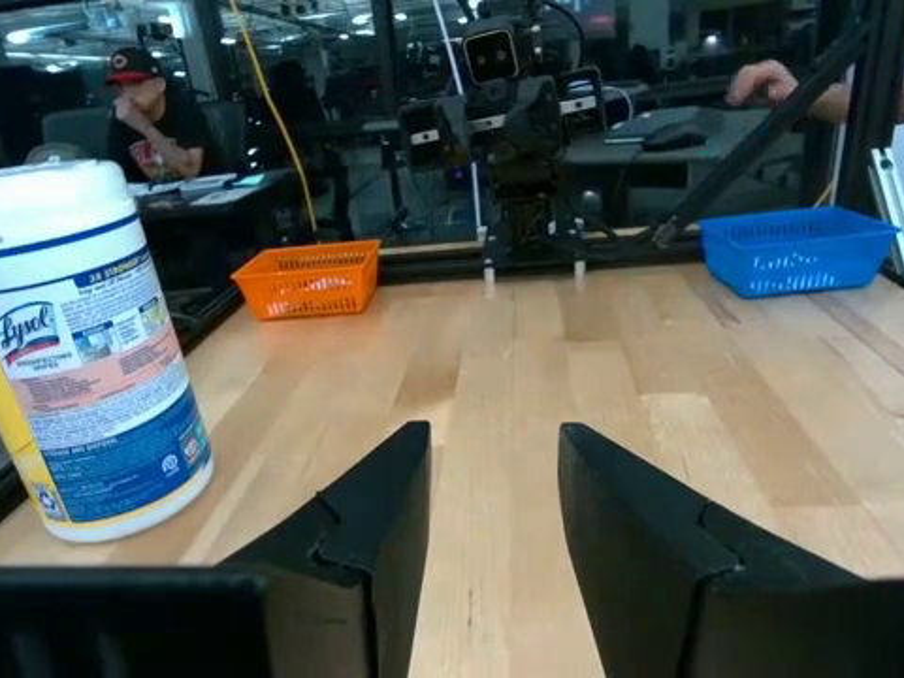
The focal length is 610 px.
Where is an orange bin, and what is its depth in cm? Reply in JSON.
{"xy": [307, 283], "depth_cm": 67.8}
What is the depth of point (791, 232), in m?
0.665
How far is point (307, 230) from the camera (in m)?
2.315
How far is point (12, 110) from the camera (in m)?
3.095
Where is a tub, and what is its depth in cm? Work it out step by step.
Location: (59, 339)
Endpoints: (7, 170), (118, 537)
Size in the image = sqrt((118 - 7)^2 + (537 - 170)^2) = 383 px
Physical size ≈ 21.3 cm
Depth = focal length * physical size / size in the image = 610 * 21.3 / 383 = 33.9 cm
